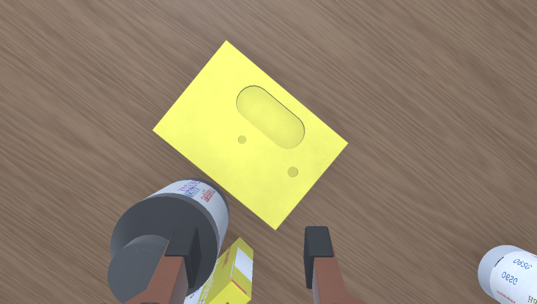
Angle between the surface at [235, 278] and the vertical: 0°
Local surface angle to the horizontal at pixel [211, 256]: 55°
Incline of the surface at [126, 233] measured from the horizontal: 56°
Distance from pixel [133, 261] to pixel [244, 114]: 5.6 inches
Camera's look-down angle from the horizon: 87°
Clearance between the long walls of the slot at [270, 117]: 1.0 inches
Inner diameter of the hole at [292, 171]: 0.3 inches
